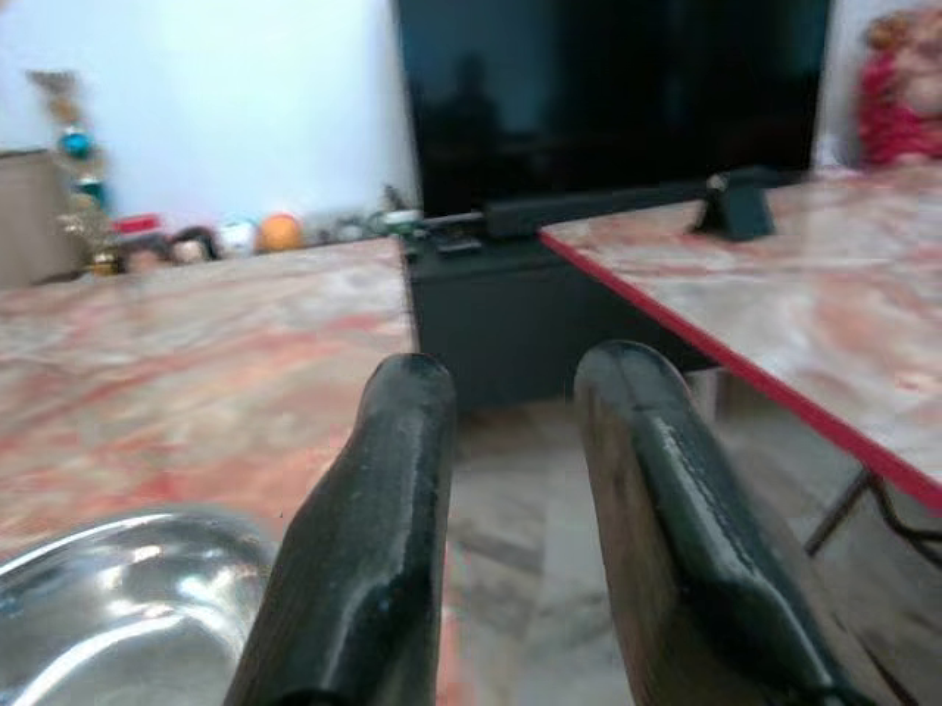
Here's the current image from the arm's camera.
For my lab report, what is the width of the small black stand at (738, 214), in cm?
Around 7.5 cm
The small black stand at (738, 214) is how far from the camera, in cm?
Around 69.3 cm
